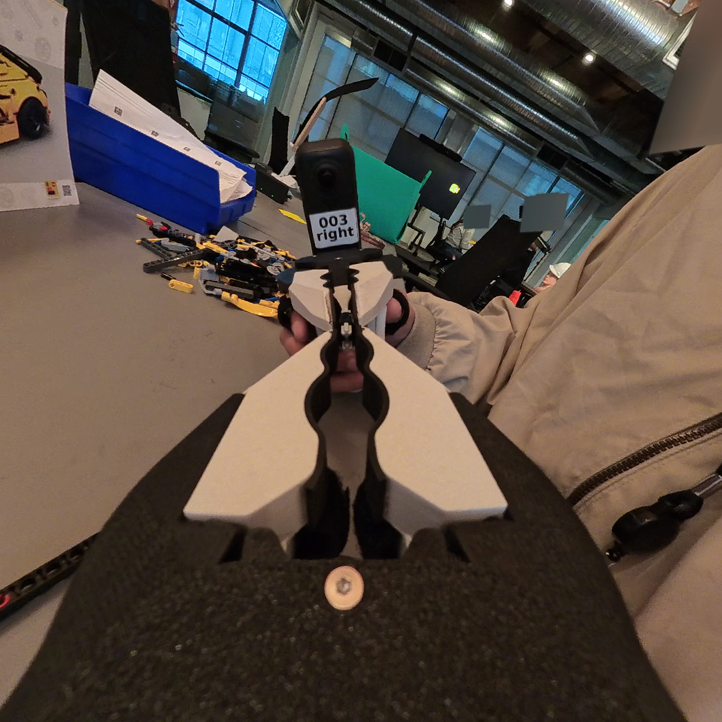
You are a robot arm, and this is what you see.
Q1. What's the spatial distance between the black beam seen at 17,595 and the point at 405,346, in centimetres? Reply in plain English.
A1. The vector from the black beam seen at 17,595 to the point at 405,346 has a length of 30.5 centimetres.

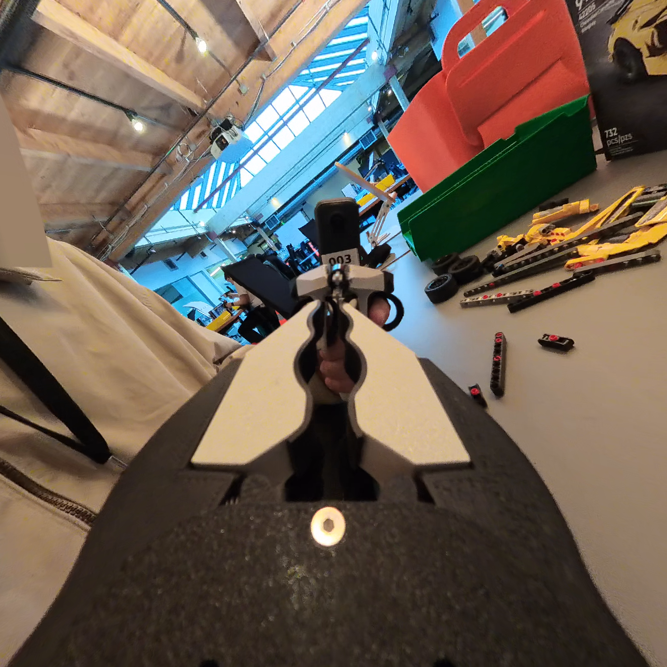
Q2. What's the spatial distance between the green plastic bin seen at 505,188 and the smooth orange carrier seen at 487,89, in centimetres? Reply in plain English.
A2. The vector from the green plastic bin seen at 505,188 to the smooth orange carrier seen at 487,89 has a length of 28.3 centimetres.

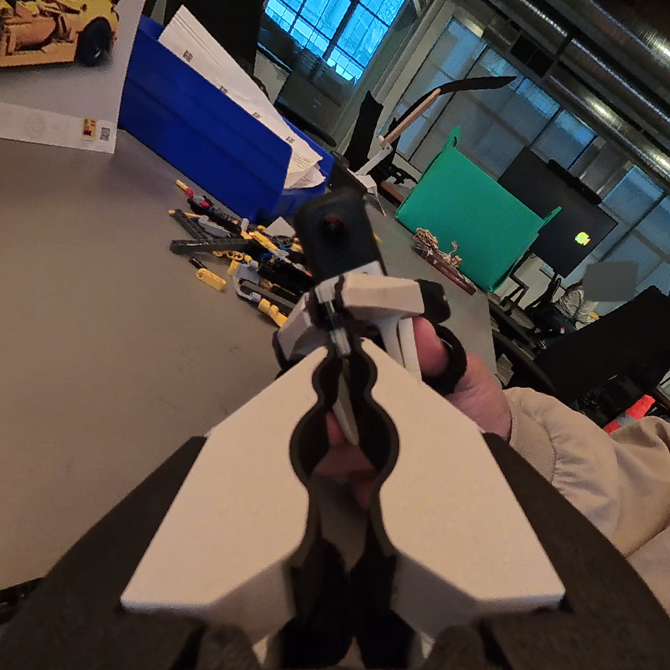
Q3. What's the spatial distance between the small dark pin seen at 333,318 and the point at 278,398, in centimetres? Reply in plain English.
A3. The vector from the small dark pin seen at 333,318 to the point at 278,398 has a length of 4.8 centimetres.

